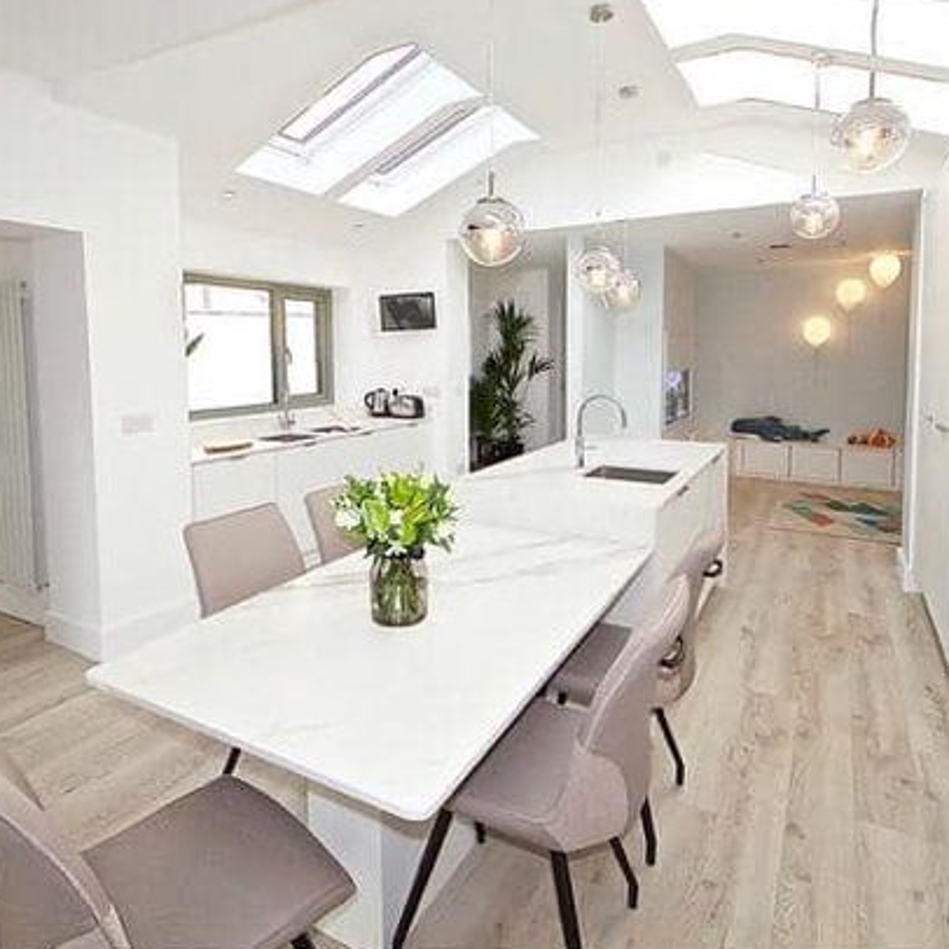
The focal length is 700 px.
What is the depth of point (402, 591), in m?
1.81
